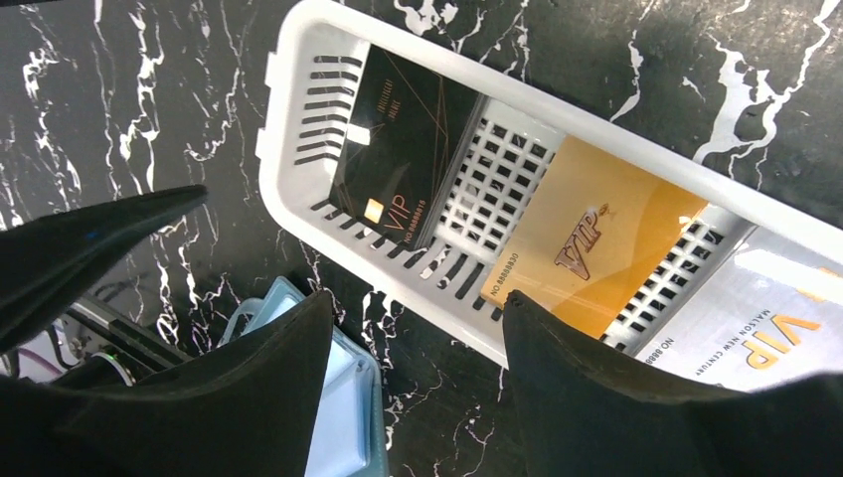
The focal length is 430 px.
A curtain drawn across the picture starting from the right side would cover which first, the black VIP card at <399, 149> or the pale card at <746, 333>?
The pale card.
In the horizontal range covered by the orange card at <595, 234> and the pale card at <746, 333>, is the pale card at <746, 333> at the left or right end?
Right.
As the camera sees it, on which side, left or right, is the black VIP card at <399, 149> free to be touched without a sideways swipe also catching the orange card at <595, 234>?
Left.
